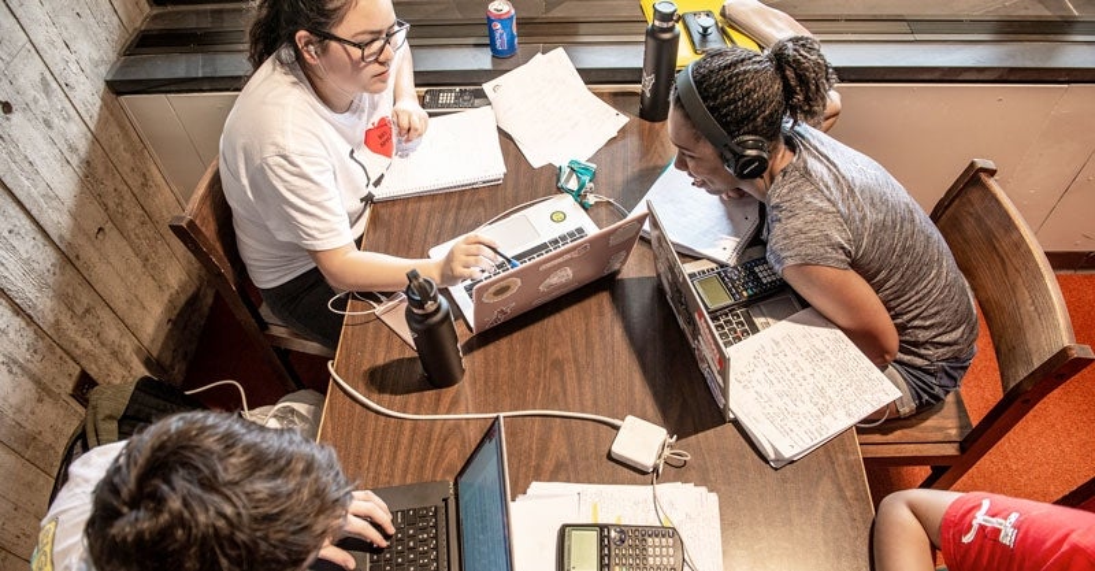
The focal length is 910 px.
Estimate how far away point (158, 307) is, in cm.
198.8
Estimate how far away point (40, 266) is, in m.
1.599
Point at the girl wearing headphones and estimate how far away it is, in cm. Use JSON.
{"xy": [827, 214], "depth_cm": 127.5}
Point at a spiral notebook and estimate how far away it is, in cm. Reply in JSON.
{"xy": [448, 158], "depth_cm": 158.2}
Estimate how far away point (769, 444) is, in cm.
120.4
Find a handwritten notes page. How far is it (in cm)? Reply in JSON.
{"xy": [802, 386], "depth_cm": 125.9}
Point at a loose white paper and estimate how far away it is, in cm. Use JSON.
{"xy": [552, 111], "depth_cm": 165.4}
